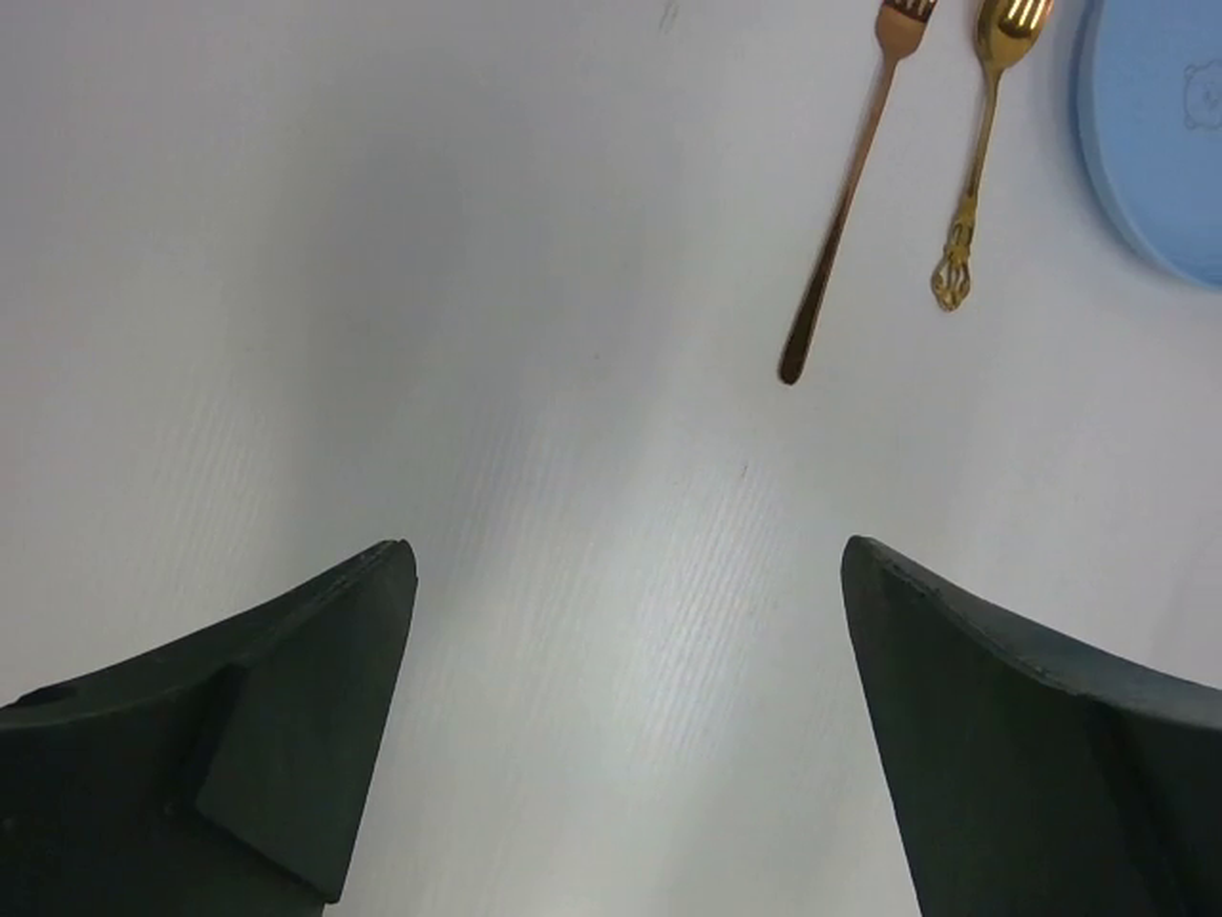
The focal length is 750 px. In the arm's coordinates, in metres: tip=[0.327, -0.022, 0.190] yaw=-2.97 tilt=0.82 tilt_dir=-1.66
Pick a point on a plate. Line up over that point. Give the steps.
Plate: pixel (1152, 52)
Where the gripper would land: (522, 472)
Gap right in the image: about 0.310 m
Gap up in the image: about 0.197 m
Image right, in the arm's axes = (cos(yaw), sin(yaw)) = (cos(-2.97), sin(-2.97)) = (-0.985, -0.171)
Image up, in the arm's axes = (-sin(yaw), cos(yaw)) = (0.171, -0.985)
Move = gap right * image right + gap up * image up = 0.310 * (-0.985, -0.171) + 0.197 * (0.171, -0.985) = (-0.272, -0.247) m
New position = tip + move = (0.327, -0.022) + (-0.272, -0.247) = (0.055, -0.269) m
Length of the move = sqrt((-0.272)^2 + (-0.247)^2) = 0.367 m
Lined up already (within 0.02 m)? 0.367 >= 0.02, so no
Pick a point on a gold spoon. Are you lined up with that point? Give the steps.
Gold spoon: pixel (1007, 29)
Where the gripper would land: (522, 472)
Gap right in the image: about 0.218 m
Gap up in the image: about 0.195 m
Image right, in the arm's axes = (cos(yaw), sin(yaw)) = (cos(-2.97), sin(-2.97)) = (-0.985, -0.171)
Image up, in the arm's axes = (-sin(yaw), cos(yaw)) = (0.171, -0.985)
Move = gap right * image right + gap up * image up = 0.218 * (-0.985, -0.171) + 0.195 * (0.171, -0.985) = (-0.181, -0.229) m
New position = tip + move = (0.327, -0.022) + (-0.181, -0.229) = (0.146, -0.251) m
Length of the move = sqrt((-0.181)^2 + (-0.229)^2) = 0.292 m
Lined up (within 0.02 m)? 0.292 >= 0.02, so no
